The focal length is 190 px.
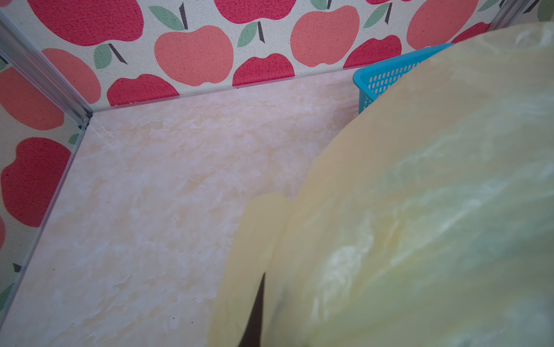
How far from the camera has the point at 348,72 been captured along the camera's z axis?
0.549m

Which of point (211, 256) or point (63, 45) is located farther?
point (63, 45)

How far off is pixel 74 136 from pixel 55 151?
7.2 centimetres

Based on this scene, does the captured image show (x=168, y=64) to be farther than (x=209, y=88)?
No

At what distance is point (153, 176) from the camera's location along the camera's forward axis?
0.392 meters

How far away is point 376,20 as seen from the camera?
51.0cm

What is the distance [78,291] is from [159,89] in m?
0.446

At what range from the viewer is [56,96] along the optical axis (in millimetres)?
464

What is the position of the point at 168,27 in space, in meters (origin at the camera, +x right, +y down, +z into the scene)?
(-0.233, -0.297, 0.434)

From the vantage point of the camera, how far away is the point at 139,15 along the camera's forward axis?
408 millimetres

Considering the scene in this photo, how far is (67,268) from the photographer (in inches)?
12.06

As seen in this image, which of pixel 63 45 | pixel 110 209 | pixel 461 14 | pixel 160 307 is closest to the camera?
pixel 160 307

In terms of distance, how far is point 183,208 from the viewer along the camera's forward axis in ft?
1.158

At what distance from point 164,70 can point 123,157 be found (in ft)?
0.761

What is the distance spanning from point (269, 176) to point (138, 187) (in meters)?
0.256

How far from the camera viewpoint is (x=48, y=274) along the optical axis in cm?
30.3

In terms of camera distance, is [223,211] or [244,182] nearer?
[223,211]

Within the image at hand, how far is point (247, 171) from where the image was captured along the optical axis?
38.9cm

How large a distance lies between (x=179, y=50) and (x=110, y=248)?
42.2cm

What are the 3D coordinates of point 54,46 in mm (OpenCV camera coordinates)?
(-470, -248, 417)

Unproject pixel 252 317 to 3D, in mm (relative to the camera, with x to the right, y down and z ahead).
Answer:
(-7, 48, 68)

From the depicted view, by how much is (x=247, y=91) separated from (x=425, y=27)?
535 millimetres

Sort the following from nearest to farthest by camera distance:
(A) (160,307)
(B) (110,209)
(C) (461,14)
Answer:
(A) (160,307) < (B) (110,209) < (C) (461,14)
